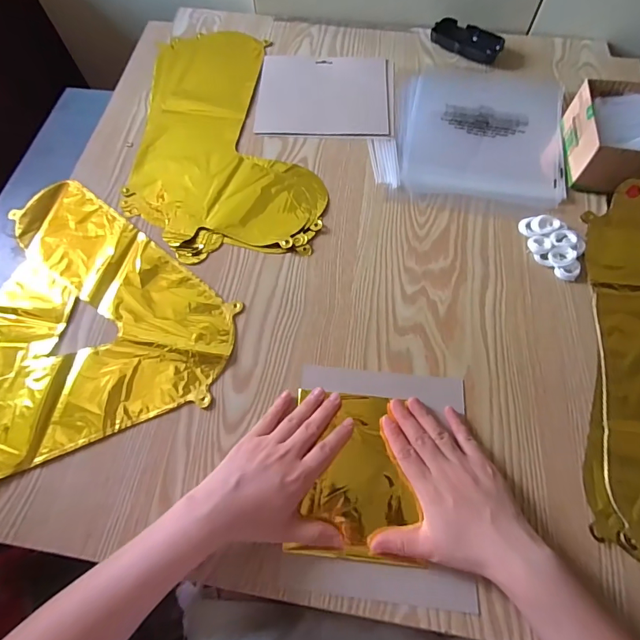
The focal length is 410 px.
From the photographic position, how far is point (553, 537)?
1.268 ft

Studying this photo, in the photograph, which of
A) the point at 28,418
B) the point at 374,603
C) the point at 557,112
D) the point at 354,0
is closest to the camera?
the point at 374,603

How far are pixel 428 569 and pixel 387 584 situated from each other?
37 mm

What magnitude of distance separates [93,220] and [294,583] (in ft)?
1.52

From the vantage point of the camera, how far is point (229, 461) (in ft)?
1.26

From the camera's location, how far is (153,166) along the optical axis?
555mm

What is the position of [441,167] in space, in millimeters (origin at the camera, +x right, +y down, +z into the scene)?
(162, -208, 545)

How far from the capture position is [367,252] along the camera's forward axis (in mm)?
498

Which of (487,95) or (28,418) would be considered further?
(487,95)

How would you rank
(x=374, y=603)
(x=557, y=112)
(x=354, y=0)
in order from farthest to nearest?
(x=354, y=0)
(x=557, y=112)
(x=374, y=603)

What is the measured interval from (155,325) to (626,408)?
1.612ft

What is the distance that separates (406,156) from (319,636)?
21.59 inches

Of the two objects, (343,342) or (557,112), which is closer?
(343,342)

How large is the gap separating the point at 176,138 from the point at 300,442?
0.46 meters

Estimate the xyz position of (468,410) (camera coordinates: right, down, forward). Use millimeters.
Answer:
(147, 88, 426)

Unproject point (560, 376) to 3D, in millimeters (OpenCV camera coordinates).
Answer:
(247, 55, 440)

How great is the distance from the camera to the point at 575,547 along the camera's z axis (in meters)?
0.38

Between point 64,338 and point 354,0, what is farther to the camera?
point 354,0

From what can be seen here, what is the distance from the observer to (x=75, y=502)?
0.39 meters

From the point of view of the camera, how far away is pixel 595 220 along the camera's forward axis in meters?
0.50

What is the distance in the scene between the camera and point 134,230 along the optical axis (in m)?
0.51

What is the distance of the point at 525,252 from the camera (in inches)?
19.39

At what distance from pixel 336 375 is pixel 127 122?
490 mm
